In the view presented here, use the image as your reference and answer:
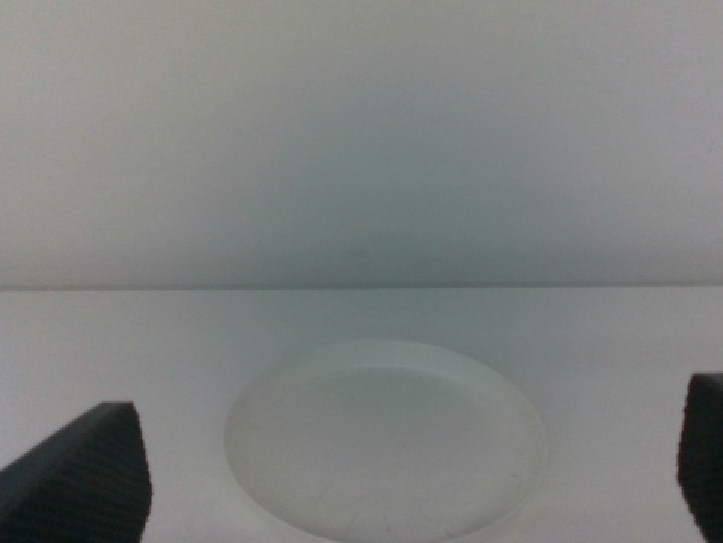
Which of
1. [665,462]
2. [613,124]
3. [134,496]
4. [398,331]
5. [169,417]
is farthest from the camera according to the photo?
[613,124]

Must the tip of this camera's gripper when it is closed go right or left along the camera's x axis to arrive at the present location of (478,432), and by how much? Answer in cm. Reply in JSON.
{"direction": "right", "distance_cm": 6.2}

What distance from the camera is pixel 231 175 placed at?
606 mm

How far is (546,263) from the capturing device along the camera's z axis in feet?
2.168

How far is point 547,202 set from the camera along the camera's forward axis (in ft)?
2.074

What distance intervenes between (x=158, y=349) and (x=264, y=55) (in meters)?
0.250

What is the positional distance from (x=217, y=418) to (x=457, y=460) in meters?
0.149

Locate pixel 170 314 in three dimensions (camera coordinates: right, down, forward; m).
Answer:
(-0.150, 0.034, 0.546)

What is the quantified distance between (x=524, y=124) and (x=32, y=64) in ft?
1.341

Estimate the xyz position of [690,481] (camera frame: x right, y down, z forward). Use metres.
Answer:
(0.056, 0.036, 0.114)

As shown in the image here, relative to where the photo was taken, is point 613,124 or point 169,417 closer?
point 169,417

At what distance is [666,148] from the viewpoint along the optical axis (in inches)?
24.15

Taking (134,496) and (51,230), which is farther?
(51,230)

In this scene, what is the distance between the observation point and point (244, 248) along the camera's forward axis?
0.637 m

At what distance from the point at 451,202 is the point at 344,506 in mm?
340

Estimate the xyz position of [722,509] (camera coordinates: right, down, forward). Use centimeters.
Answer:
(5.6, 3.7, 10.4)

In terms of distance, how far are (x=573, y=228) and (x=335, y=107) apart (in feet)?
0.831

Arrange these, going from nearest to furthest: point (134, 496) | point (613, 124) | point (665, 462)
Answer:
1. point (134, 496)
2. point (665, 462)
3. point (613, 124)

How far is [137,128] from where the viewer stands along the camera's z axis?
58.4cm

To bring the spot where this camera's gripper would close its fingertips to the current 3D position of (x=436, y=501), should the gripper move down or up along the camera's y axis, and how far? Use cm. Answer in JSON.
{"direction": "down", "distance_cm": 9.4}

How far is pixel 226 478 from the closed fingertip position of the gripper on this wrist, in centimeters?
28.6

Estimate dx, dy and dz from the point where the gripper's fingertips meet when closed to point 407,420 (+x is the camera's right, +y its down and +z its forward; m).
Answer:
(0.020, 0.064, 0.306)

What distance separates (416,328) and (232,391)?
0.154m

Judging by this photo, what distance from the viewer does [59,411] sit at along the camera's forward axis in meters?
0.432

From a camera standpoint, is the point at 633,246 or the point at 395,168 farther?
the point at 633,246

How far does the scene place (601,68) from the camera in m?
0.579

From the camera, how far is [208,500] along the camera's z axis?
14.31 inches
